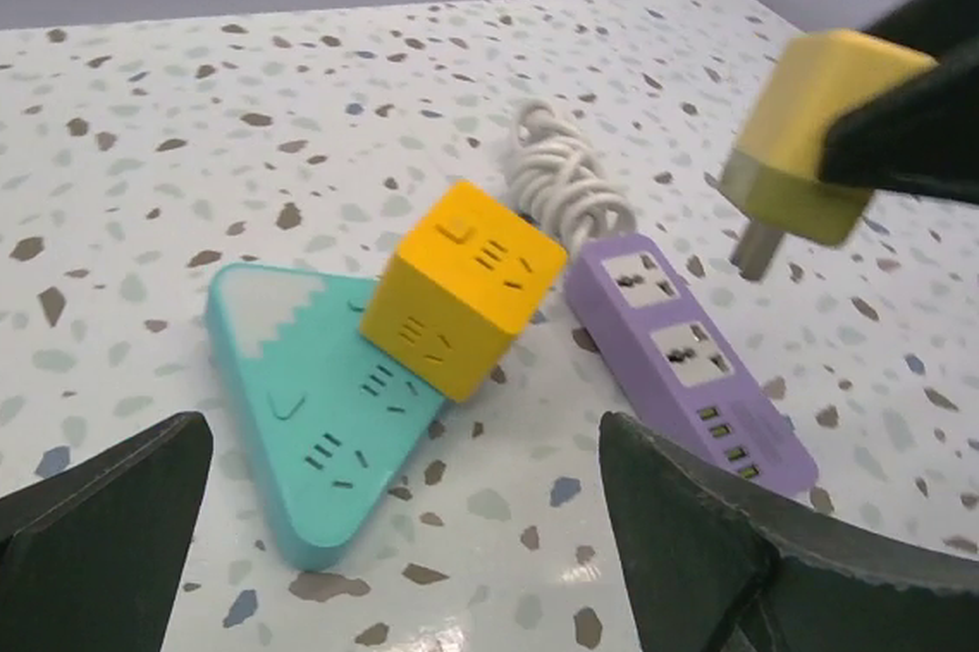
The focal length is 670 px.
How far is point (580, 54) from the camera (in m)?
0.600
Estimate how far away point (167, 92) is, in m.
0.465
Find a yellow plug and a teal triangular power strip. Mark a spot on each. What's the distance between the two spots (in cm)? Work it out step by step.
Yellow plug: at (472, 270), depth ≈ 26.2 cm
Teal triangular power strip: at (331, 415), depth ≈ 27.5 cm
Difference across the image ≈ 8.1 cm
Depth difference = 27.5 - 26.2 = 1.3 cm
Distance = √(difference across the image² + depth difference²) = √(8.1² + 1.3²) = 8.2 cm
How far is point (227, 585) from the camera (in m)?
0.259
